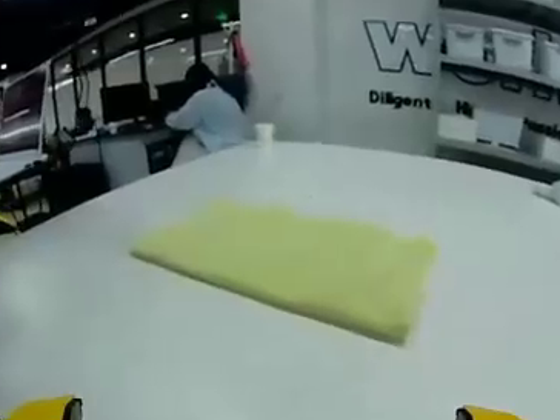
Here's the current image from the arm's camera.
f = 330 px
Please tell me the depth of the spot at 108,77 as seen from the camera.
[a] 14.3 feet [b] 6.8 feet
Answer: a
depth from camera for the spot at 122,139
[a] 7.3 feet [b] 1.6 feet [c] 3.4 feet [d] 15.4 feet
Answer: a
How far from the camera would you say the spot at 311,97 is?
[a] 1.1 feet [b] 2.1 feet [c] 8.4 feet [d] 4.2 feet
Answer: c
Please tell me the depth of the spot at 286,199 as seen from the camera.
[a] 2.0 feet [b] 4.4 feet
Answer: a
